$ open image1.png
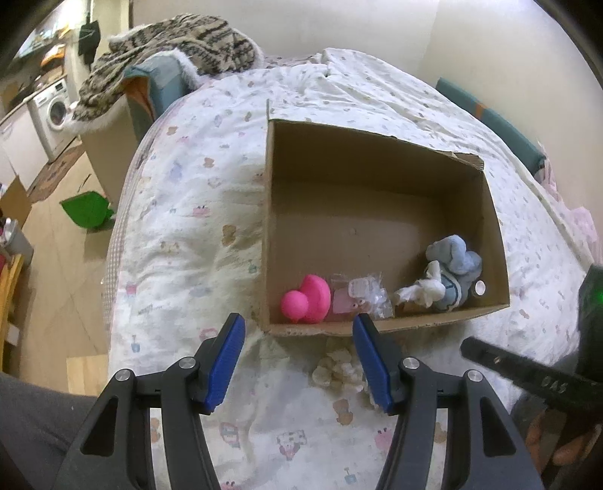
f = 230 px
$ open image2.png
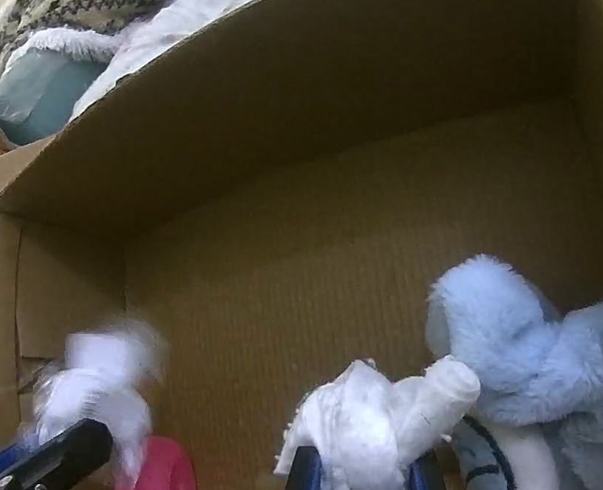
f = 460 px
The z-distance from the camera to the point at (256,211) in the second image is 240 millimeters.
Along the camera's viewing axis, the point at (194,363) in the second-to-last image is 72 millimeters out.
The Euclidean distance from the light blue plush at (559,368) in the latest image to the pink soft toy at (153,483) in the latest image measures 185 millimeters.
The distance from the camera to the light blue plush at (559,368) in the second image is 99 millimeters.
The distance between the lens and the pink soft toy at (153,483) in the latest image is 190 millimeters.
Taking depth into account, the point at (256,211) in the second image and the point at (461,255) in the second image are 110 millimeters apart.
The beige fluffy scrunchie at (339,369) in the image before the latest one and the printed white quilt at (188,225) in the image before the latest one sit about 242 millimeters from each other.
